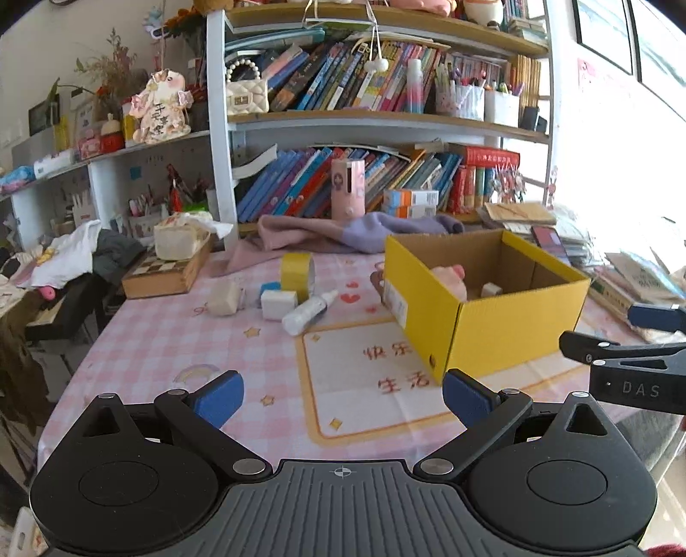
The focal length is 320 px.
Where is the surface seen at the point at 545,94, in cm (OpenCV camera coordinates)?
(63.2, -63.5, 71.4)

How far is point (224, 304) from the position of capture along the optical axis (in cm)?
48.2

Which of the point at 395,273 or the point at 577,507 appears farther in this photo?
the point at 395,273

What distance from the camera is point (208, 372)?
38.5 cm

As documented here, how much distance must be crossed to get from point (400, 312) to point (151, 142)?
0.668 m

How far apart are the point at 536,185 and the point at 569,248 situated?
32.5cm

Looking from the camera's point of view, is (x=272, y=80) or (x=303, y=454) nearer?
(x=303, y=454)

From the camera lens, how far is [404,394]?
1.169 feet

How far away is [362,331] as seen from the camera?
0.467 metres

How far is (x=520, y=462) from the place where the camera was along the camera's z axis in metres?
0.056

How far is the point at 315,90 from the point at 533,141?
67.9cm

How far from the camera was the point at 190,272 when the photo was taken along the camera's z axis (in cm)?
59.0

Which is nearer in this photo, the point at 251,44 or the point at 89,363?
the point at 89,363

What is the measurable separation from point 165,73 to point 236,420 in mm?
748

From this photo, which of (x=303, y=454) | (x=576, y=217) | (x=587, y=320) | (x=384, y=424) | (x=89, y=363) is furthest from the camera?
(x=576, y=217)

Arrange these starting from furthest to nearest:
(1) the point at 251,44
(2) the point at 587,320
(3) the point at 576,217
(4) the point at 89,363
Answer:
(3) the point at 576,217
(1) the point at 251,44
(2) the point at 587,320
(4) the point at 89,363

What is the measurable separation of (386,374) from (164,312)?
0.398 meters

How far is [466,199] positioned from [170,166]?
920 millimetres

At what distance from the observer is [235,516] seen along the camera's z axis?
0.044 metres

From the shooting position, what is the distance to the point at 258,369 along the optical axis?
394 millimetres

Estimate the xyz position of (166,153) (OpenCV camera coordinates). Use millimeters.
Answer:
(-588, -470, 867)

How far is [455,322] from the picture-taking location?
31.6 cm

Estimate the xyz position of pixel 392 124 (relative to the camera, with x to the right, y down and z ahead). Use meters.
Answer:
(0.132, -0.477, 0.795)
